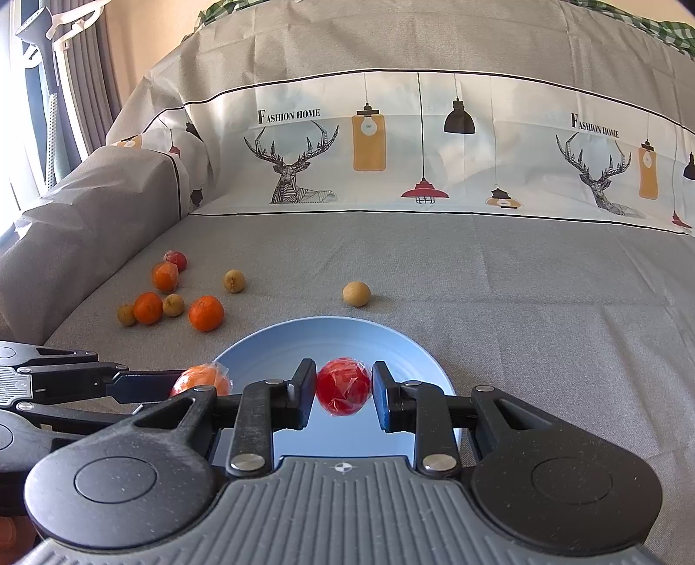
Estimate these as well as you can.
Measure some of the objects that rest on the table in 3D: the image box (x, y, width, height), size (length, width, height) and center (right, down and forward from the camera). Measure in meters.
- small brown longan fruit: [343, 281, 28, 26]; [0.028, 0.015, 0.018]; [0.010, 0.014, 0.333] m

